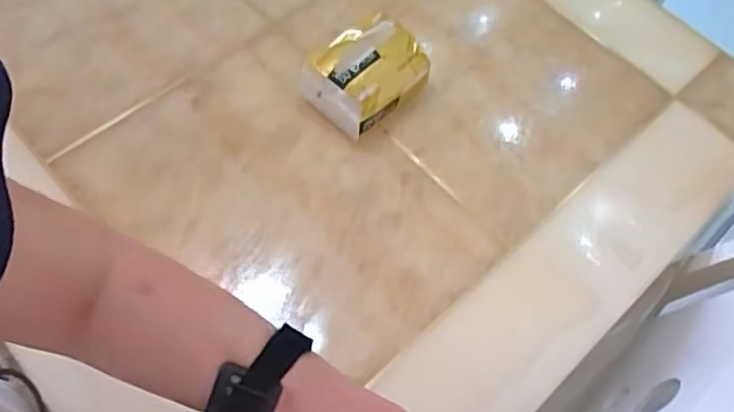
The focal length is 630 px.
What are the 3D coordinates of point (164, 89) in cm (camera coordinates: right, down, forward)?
(-24.0, -13.8, 74.9)

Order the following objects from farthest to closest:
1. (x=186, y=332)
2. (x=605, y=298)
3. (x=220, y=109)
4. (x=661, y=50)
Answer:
(x=661, y=50), (x=220, y=109), (x=605, y=298), (x=186, y=332)

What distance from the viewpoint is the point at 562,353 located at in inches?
24.55

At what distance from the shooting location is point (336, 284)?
2.079 ft

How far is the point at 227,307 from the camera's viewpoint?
0.367m

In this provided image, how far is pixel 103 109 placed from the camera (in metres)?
0.755

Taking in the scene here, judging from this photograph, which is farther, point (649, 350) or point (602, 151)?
point (602, 151)

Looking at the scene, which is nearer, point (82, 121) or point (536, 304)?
point (536, 304)

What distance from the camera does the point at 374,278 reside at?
62.6 cm

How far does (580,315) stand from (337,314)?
0.797 ft

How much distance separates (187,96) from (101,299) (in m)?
0.444

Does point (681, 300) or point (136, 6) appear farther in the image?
point (136, 6)

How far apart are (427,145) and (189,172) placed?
0.266 meters

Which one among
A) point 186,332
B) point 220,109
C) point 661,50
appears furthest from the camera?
point 661,50

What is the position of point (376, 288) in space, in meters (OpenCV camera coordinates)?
(0.009, 0.082, 0.624)

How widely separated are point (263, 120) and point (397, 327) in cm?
28.8

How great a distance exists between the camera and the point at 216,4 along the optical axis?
0.820m

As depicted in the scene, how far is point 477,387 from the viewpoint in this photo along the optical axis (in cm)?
63.4

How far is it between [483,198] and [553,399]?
9.52 inches

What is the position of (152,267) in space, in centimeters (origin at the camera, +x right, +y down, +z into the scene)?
(-12.1, 3.5, 35.9)

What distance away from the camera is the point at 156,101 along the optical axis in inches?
29.23

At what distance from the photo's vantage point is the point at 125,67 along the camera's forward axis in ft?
2.533

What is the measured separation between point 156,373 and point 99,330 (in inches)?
1.62
